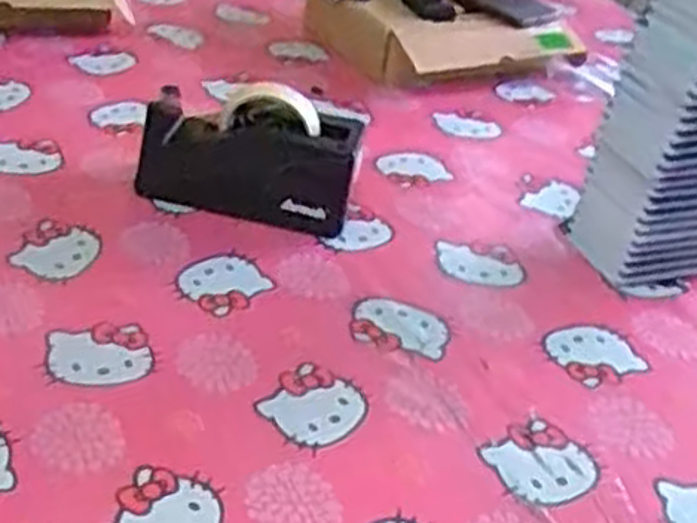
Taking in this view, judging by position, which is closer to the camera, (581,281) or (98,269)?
(98,269)

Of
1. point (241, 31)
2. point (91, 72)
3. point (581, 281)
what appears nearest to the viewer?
point (581, 281)

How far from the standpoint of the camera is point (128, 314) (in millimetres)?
803

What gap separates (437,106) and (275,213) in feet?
1.202

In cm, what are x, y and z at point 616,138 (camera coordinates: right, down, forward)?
(23.3, -10.7, 91.4)

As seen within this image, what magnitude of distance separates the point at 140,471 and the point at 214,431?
0.067m

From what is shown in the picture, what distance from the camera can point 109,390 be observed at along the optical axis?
2.405 ft

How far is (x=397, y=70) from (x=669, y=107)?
0.437 m

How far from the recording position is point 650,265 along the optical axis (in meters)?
0.957

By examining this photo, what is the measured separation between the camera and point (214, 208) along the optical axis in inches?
37.96

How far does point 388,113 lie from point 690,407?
527mm

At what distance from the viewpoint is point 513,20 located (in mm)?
1371

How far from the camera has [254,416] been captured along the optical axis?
73.7 cm

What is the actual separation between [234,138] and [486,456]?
384mm

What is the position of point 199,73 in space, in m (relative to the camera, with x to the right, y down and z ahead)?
(-0.180, -0.226, 1.223)

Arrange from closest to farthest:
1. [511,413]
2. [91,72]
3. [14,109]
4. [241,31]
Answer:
[511,413] → [14,109] → [91,72] → [241,31]

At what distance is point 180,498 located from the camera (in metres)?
0.655

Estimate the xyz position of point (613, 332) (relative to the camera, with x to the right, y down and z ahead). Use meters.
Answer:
(0.227, 0.061, 0.898)

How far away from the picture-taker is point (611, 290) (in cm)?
95.1

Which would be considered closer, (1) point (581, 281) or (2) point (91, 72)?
(1) point (581, 281)

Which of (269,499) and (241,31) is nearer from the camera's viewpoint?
(269,499)

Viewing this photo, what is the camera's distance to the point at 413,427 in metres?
0.749

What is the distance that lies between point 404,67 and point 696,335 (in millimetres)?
493
